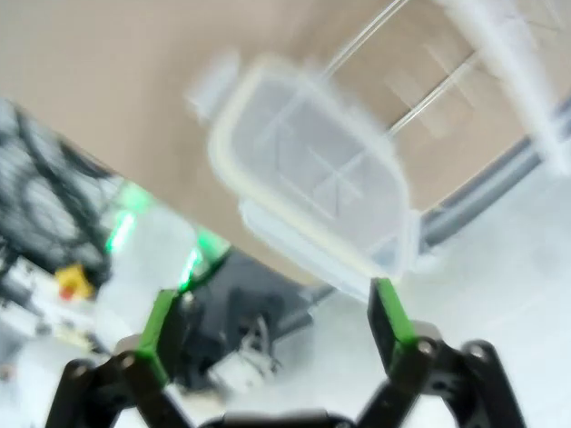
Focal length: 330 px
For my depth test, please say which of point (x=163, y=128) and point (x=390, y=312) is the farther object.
Point (x=163, y=128), it's more distant.
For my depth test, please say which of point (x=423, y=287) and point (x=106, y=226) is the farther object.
Point (x=423, y=287), it's more distant.
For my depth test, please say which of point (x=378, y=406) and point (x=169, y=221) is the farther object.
Point (x=169, y=221), it's more distant.
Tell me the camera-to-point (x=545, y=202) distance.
Looks like 40.1 inches.
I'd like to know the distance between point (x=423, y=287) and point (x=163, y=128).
Somewhere around 53.1 inches.
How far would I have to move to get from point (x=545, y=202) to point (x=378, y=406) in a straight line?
Best guess: 54.4 inches.
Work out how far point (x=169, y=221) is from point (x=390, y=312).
approx 21.8 inches
